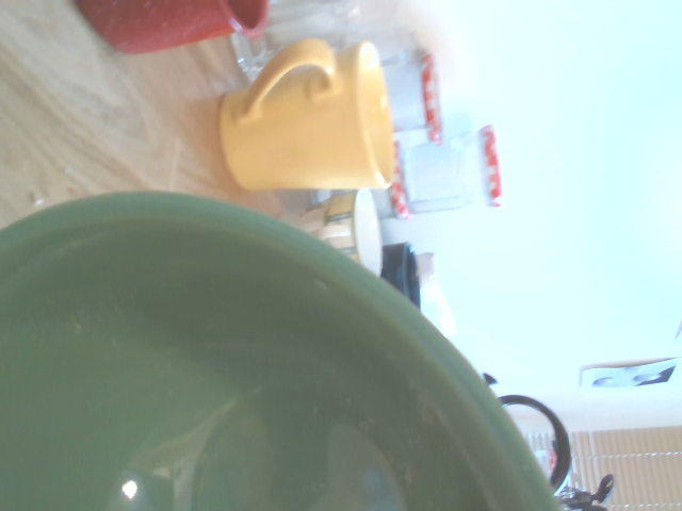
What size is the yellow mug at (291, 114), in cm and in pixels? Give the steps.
True span ≈ 13.1 cm
Endpoints: (220, 114), (389, 114)
Span in pixels = 389 - 220 = 169 px
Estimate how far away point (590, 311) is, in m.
0.956
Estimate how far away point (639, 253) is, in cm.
85.4
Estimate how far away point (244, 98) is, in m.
0.447
